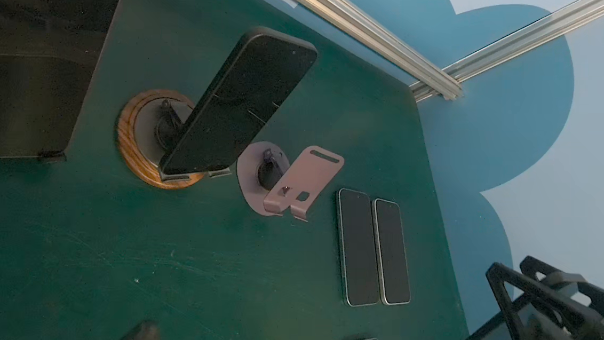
sideways + vertical offset from gripper axis to the dark phone seen at column 269, row 62
(Unit: cm) left by 4.9 cm, up by 1.2 cm
Find the gripper displacement, left-right and up-down in the camera view, that aligns it with the purple phone seen at column 20, row 7. (Unit: cm) left by 16.3 cm, up by 5.8 cm
Going 20 cm along the direction the fingers point: short of the purple phone seen at column 20, row 7 still? Reply YES or NO. NO
What's the along-axis gap between the gripper tips and the dark phone seen at column 269, row 62 (cm)? about 18.7 cm
